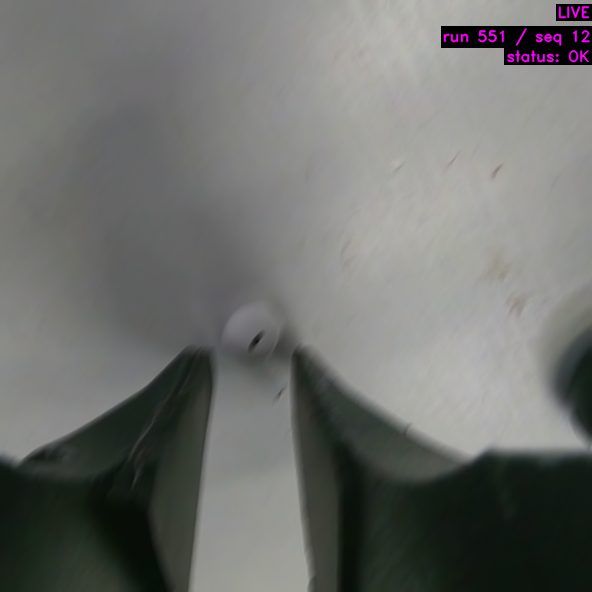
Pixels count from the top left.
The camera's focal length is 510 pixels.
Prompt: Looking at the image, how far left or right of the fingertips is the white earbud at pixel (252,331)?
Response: right by 0.1 cm

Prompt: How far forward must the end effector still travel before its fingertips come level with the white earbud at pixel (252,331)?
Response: approximately 0.6 cm

